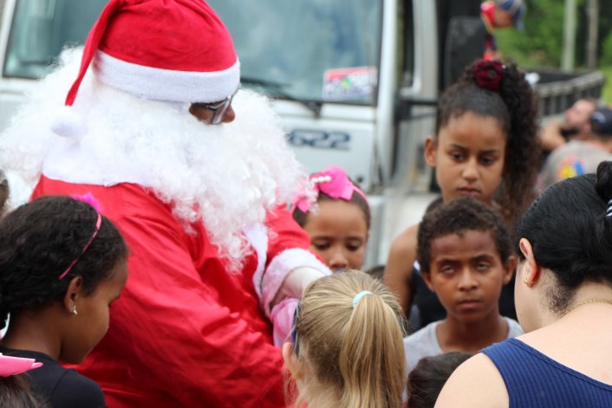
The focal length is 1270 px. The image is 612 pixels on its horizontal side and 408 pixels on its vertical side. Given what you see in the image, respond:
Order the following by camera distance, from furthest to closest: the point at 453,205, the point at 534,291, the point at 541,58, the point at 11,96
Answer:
the point at 541,58
the point at 11,96
the point at 453,205
the point at 534,291

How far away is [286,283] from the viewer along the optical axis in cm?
361

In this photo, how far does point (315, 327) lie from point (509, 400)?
0.82 meters

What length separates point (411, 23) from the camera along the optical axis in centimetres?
809

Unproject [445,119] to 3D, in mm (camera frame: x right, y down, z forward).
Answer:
(557, -337, 5092)

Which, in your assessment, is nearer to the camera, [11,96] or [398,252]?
[398,252]

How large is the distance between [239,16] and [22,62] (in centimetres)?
133

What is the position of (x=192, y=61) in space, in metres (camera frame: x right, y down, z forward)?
(-0.32, -0.40, 3.59)

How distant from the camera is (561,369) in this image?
2.26 metres

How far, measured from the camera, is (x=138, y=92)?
3.56 meters

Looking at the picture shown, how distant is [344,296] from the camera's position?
3.01 m

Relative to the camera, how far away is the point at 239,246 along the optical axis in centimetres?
357

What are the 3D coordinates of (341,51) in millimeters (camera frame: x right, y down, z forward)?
(204, -890, 7405)

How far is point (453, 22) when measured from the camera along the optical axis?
25.5 ft

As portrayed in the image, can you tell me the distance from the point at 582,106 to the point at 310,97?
4275 millimetres

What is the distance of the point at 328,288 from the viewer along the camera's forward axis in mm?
3043

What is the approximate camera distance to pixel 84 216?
306 cm

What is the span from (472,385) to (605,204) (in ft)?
1.44

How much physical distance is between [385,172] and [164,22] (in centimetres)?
393

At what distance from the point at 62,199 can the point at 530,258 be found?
4.06 ft

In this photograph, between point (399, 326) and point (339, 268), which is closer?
point (399, 326)

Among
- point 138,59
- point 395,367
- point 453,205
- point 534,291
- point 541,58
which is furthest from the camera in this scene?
point 541,58

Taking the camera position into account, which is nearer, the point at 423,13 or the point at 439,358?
the point at 439,358
